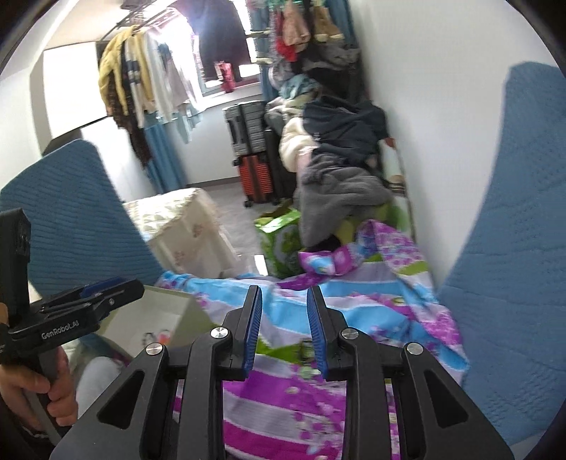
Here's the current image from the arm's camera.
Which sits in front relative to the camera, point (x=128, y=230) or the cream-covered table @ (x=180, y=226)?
point (x=128, y=230)

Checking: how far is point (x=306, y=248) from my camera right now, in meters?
0.803 m

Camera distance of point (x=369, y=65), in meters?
0.887 m

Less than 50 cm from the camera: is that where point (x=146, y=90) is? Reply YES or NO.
NO

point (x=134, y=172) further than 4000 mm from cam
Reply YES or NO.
NO

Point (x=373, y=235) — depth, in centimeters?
60.3 cm

